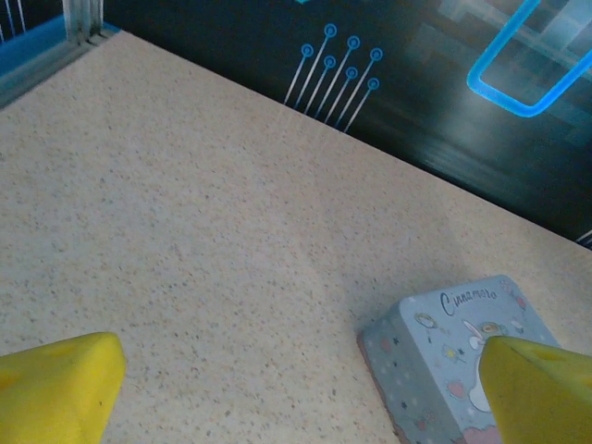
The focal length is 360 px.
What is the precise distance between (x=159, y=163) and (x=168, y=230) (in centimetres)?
9.3

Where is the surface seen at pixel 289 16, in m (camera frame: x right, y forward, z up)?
(-0.008, 0.504, 0.290)

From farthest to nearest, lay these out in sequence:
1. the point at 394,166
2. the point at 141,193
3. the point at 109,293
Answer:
the point at 394,166 → the point at 141,193 → the point at 109,293

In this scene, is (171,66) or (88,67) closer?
(88,67)

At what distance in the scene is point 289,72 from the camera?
1.834ft

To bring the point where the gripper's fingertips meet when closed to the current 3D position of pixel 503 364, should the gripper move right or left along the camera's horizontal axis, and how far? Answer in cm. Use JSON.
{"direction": "right", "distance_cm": 4.8}

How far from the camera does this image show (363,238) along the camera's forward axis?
1.479ft

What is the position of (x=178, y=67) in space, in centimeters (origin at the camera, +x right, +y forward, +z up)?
(-17.4, 52.9, 22.8)

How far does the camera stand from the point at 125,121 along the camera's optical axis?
420 mm

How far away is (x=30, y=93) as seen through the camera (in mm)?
394

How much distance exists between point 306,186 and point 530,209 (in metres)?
0.456

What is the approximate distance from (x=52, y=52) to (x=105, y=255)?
0.356 metres

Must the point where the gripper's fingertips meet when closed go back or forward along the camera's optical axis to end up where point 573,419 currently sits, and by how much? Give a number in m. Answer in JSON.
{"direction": "back", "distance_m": 0.029}

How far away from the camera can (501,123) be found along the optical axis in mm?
557

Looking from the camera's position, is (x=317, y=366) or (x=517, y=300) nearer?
(x=317, y=366)

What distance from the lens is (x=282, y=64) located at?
55.2 cm

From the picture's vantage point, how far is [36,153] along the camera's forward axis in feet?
1.143

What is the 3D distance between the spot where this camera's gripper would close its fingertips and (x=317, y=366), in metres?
0.249

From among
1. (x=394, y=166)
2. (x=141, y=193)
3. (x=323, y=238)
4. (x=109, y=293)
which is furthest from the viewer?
(x=394, y=166)

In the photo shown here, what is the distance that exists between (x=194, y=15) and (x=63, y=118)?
259mm

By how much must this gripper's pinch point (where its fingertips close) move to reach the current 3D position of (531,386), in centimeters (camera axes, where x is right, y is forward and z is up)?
(4.8, -1.9, 0.0)

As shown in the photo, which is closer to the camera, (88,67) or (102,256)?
(102,256)

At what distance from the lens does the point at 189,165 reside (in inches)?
16.33

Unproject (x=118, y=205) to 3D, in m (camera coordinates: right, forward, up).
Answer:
(-0.172, 0.347, 0.015)

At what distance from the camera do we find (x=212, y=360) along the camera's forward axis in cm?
29.1

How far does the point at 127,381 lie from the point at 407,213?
15.99 inches

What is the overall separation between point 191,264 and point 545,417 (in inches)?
12.03
